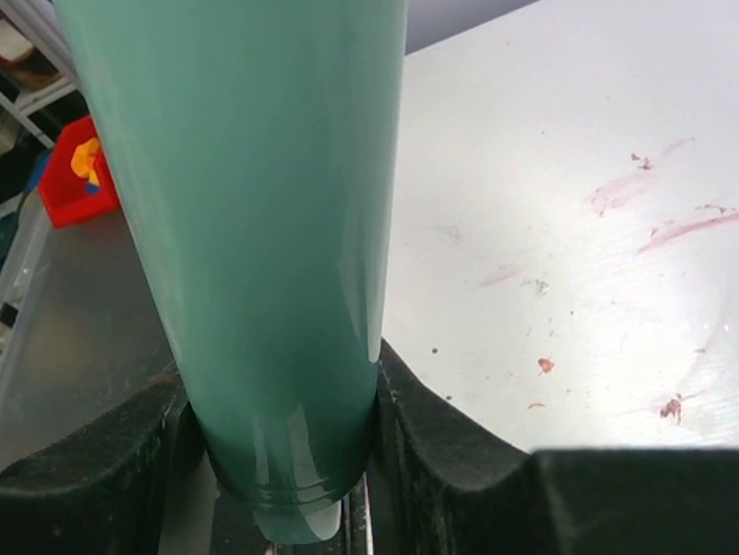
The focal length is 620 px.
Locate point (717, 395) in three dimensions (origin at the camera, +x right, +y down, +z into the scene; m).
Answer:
(0.237, 0.080, 0.440)

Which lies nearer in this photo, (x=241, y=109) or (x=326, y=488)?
(x=241, y=109)

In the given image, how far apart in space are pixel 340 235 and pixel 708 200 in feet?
1.760

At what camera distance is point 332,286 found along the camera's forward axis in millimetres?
78

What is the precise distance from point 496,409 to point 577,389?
6.3 cm

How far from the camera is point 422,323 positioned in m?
0.572

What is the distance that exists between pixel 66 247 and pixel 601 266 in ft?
2.467

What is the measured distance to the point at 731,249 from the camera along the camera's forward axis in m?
0.495

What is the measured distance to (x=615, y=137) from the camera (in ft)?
1.967

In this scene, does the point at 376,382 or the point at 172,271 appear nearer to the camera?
the point at 172,271

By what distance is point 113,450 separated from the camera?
0.078 m

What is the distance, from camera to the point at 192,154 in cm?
6.0

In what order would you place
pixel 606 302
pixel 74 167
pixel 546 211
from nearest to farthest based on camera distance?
pixel 606 302 < pixel 546 211 < pixel 74 167

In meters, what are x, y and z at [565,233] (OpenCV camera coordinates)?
(0.173, -0.039, 0.563)

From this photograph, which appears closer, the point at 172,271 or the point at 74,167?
the point at 172,271

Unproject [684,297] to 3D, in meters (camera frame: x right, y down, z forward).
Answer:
(0.239, 0.015, 0.488)

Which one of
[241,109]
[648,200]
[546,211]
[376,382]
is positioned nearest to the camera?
[241,109]

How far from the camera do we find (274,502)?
0.114 meters

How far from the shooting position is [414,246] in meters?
0.626

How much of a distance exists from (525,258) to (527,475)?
54.0cm

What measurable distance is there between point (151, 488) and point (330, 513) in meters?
0.054

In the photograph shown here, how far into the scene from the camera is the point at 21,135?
8.005 ft
